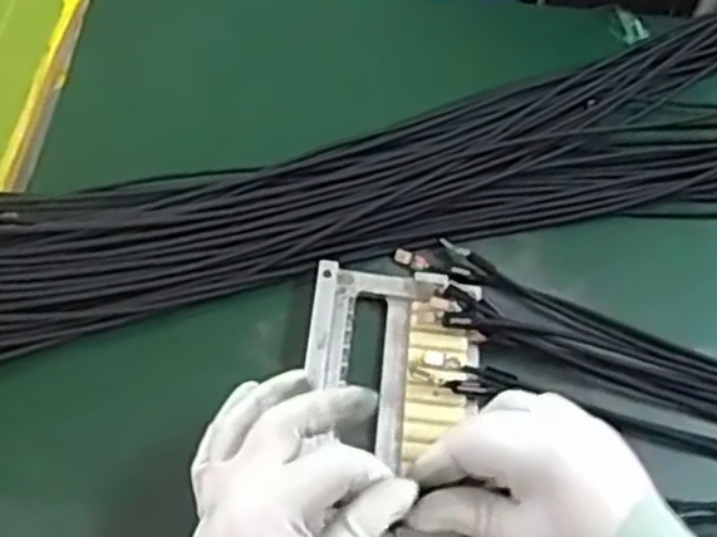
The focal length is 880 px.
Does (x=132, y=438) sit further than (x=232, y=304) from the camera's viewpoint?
No

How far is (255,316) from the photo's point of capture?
51.7 centimetres

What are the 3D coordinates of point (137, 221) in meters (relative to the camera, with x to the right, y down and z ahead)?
(-0.131, -0.027, 0.521)

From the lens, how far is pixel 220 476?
396 mm

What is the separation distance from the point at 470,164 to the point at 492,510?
0.265 metres

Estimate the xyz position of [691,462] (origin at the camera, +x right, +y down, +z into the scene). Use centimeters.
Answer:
(18.8, 11.0, 49.1)

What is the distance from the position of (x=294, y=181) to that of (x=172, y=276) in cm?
10.0

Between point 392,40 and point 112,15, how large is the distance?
21.0 centimetres

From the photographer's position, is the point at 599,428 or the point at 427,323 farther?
the point at 427,323

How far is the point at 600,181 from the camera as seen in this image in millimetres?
596

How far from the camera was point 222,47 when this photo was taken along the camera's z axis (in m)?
0.684

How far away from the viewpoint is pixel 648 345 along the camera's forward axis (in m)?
0.519

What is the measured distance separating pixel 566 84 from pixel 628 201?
0.308ft

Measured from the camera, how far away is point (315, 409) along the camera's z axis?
1.324 feet

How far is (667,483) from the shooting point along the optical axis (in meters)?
0.490

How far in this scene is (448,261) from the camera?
1.807 feet

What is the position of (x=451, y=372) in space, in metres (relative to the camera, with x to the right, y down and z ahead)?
(0.052, 0.059, 0.493)

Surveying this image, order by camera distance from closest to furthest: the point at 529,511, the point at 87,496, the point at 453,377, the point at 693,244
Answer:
the point at 529,511, the point at 87,496, the point at 453,377, the point at 693,244

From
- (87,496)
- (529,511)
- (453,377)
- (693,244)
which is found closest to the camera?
(529,511)

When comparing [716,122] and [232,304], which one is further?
[716,122]

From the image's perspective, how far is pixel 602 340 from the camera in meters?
0.518

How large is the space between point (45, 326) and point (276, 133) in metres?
0.275

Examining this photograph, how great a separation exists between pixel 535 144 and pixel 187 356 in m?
0.270
